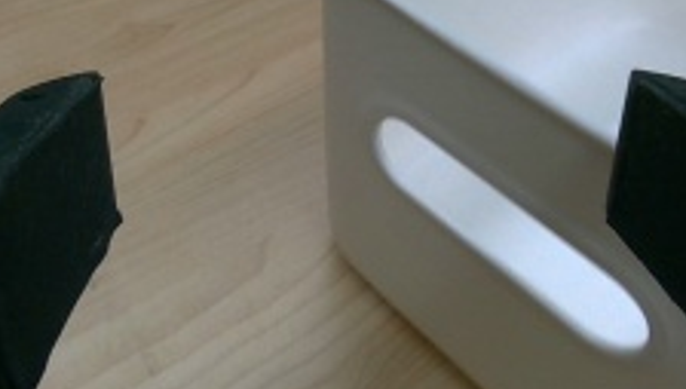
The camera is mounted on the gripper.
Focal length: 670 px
Q: Is the bin at column 473, row 75 less than 120mm away from where the picture was taken? Format: JSON
A: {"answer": false}
Q: Is point column 549, row 258 less than 130mm away from where the picture was taken? Format: JSON
A: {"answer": false}
Q: Is point column 151, row 111 less than 600mm away from where the picture was taken? Format: JSON
A: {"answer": true}
Q: Is point column 271, row 136 less than 100mm away from where the picture was taken? Format: JSON
A: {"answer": false}
Q: Is point column 295, row 366 less than 500mm away from where the picture was taken? Format: JSON
A: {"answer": true}
Q: Is point column 320, row 1 less than 200mm away from where the picture was taken? Format: JSON
A: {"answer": false}
